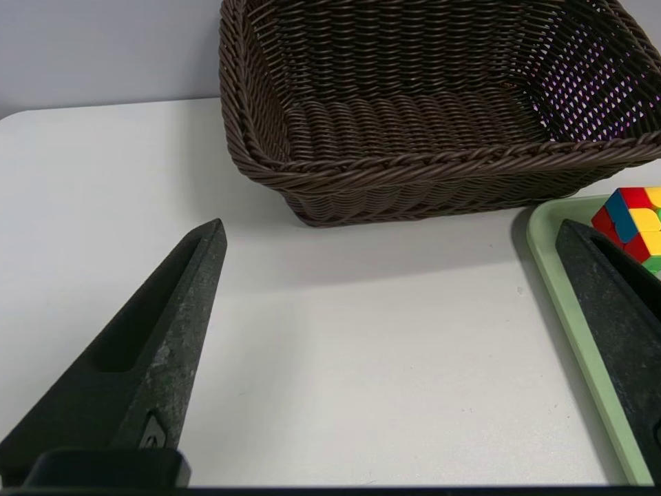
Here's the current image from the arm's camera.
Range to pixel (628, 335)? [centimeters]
8.7 cm
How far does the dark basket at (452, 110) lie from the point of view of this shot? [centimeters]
39.9 cm
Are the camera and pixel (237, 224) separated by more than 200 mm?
yep
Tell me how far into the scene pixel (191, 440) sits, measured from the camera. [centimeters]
26.5 cm
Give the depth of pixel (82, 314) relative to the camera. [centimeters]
30.8 cm
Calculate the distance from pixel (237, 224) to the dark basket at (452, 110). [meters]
0.218 m
